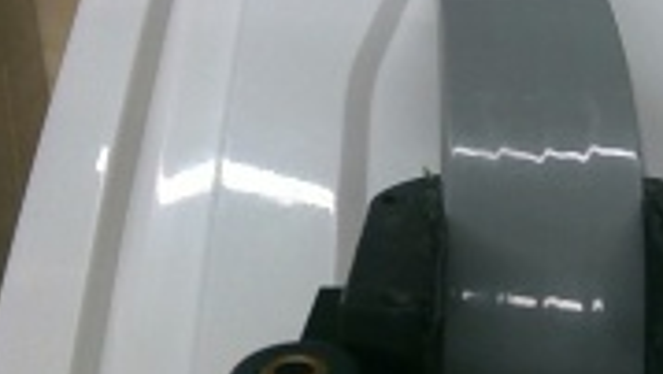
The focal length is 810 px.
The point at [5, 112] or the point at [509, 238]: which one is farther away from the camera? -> My answer is the point at [5, 112].
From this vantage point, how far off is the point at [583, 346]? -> 8.0 cm or so.
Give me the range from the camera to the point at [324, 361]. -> 6.9 cm or so.
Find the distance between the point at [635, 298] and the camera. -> 8.0 cm.
